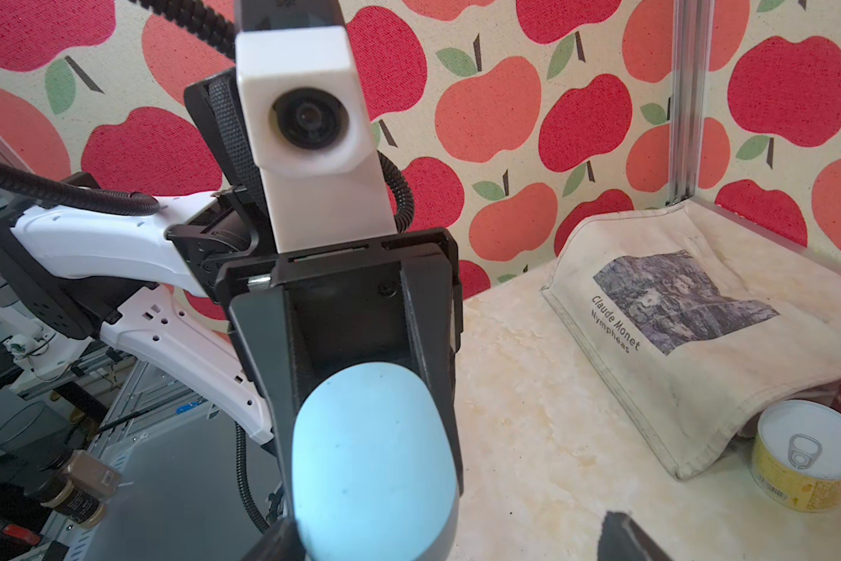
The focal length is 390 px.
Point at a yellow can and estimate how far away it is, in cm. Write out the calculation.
Position in the image: (810, 445)
Edges: (778, 501), (830, 409)
Size in pixels = sqrt((830 - 778)^2 + (501 - 409)^2) = 106 px
Real size: about 9.3 cm
Distance from the camera = focal length * real size / size in pixels = 390 * 9.3 / 106 = 34.2 cm
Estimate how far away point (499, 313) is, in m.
0.704
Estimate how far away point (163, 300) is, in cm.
39.0
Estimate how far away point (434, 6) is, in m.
0.560
